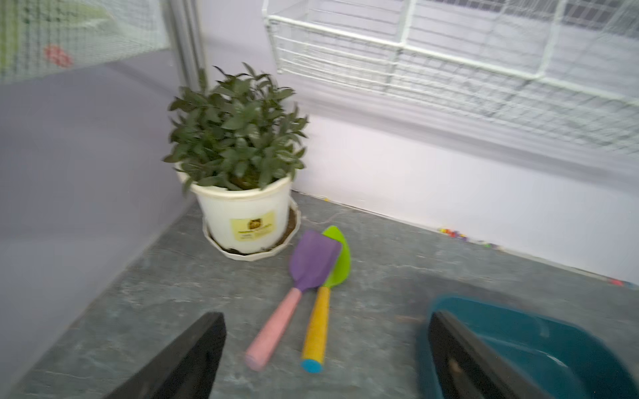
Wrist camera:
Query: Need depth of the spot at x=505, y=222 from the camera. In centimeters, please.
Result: I'd say 46.0 cm.
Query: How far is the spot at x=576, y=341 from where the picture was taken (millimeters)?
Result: Maybe 293 mm.
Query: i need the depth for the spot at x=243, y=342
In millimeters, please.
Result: It's about 291 mm away.
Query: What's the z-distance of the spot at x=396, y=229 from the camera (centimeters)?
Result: 46.2 cm from the camera.
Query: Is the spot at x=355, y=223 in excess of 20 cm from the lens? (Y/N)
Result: Y
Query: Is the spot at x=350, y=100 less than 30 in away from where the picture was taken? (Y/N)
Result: Y
